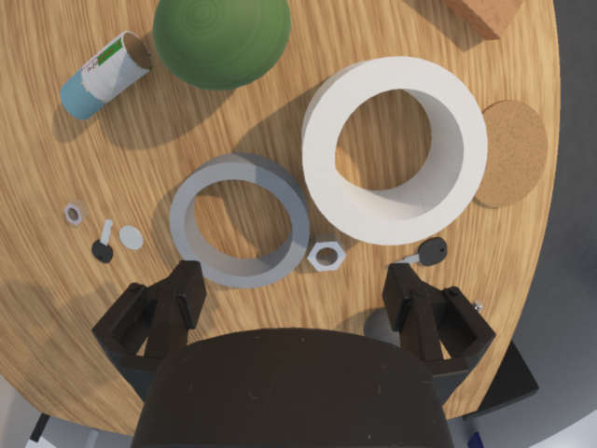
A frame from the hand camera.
depth at the battery at (105, 76) (inches) = 6
true distance the key at (427, 253) to the ball at (220, 39) (inches) = 9
the spot at pixel (555, 316) distance from lens (inches) = 48
